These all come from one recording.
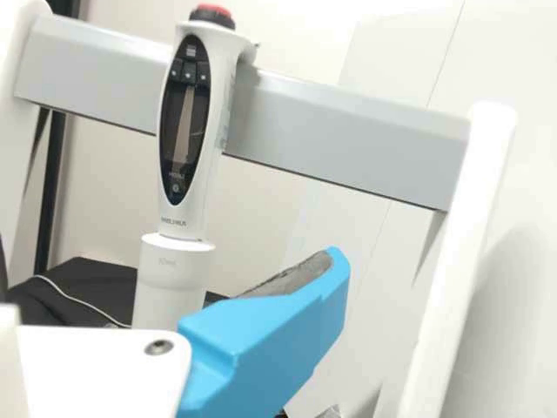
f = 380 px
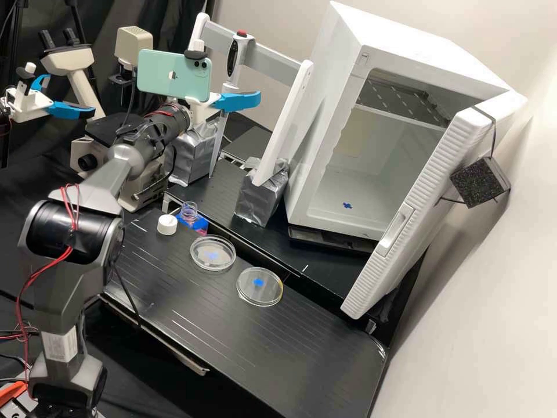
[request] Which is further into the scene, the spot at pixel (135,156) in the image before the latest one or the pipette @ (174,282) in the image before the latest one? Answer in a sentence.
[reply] The spot at pixel (135,156) in the image before the latest one lies farther out.
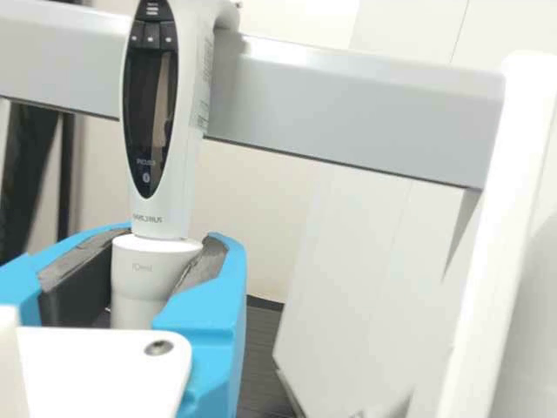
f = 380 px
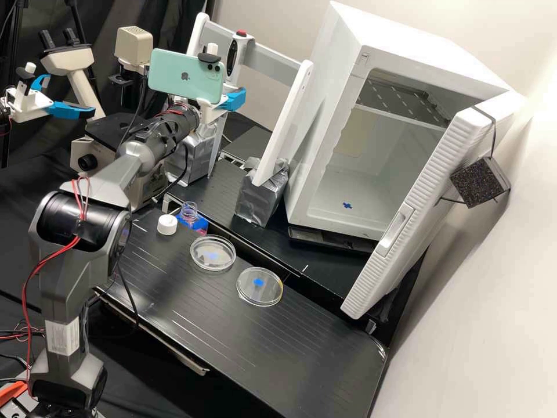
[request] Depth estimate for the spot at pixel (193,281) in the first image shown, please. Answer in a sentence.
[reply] It's 188 millimeters away.
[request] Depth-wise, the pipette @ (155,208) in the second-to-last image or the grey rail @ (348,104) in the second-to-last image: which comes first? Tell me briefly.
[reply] The pipette, it seems.
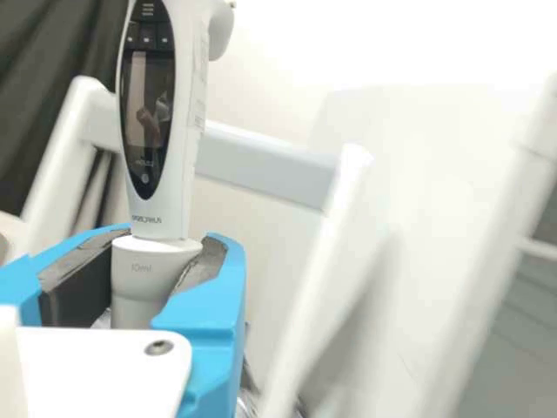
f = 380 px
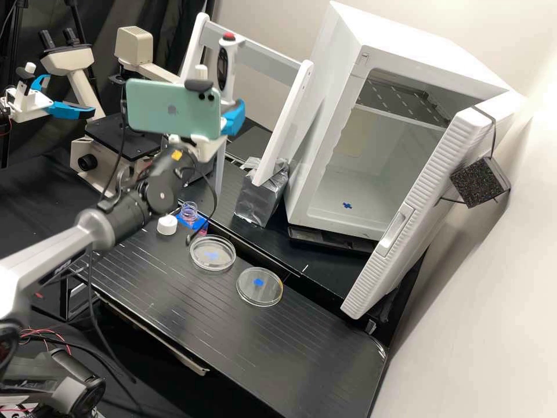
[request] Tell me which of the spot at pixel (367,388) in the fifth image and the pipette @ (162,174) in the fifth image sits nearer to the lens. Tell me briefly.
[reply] Going with the pipette @ (162,174) in the fifth image.
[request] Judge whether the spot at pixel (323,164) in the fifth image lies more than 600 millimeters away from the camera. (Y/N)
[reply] N
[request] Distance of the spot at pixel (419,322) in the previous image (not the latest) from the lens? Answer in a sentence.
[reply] That's 294 millimeters.
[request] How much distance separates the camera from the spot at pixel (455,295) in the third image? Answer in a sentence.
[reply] I'd estimate 170 millimeters.
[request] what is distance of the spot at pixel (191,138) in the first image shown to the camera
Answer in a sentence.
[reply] The depth is 184 millimeters.
